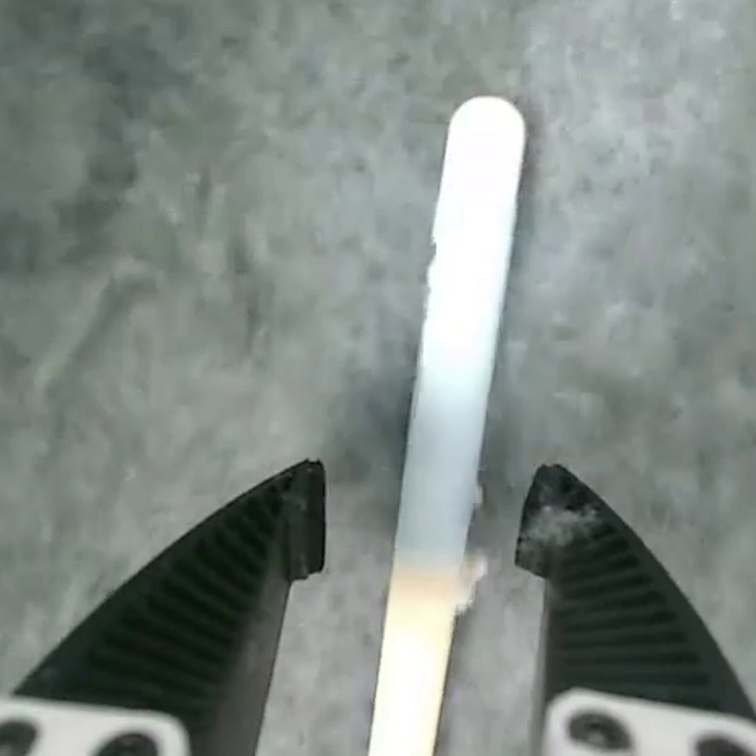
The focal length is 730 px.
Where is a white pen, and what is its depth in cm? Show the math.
Pixel: (468, 302)
Edge pixels: (410, 423), (484, 432)
Apparent size = sqrt((484 - 410)**2 + (432 - 423)**2) = 75 px
Actual size ~ 1.3 cm
Depth = focal length * actual size / apparent size = 730 * 1.3 / 75 = 12.7 cm
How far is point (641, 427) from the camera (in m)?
0.13
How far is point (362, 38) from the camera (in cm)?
11.4
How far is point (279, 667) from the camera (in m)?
0.14
